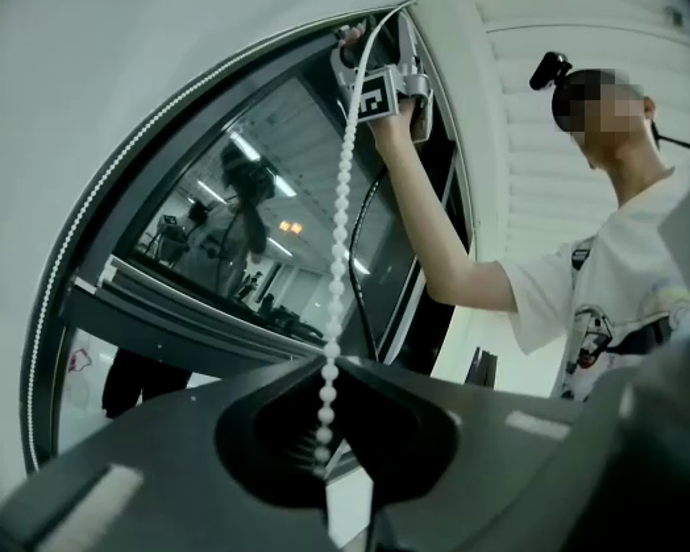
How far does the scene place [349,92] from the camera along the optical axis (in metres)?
0.18

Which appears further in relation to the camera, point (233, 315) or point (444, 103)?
point (444, 103)

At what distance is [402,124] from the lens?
220 millimetres

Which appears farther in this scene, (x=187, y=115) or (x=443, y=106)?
(x=443, y=106)

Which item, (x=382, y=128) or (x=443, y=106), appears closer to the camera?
(x=382, y=128)

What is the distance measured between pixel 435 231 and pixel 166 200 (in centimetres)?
38.5

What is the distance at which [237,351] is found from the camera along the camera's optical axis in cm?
30.8

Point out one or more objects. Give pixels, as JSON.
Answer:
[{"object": "bead chain", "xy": [336, 254]}]

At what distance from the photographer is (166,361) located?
21.7 centimetres

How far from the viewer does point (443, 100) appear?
0.78 m

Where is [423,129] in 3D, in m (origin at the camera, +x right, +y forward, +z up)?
(0.123, 0.247, 0.220)

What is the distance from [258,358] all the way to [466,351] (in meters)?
2.91

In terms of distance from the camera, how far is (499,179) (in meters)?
1.22

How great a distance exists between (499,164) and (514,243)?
1123mm

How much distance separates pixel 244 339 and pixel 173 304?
0.436 feet

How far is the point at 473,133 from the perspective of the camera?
980 millimetres

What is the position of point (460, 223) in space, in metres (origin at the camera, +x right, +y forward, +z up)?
(0.939, 1.461, 0.413)

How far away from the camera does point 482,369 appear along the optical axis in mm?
2290
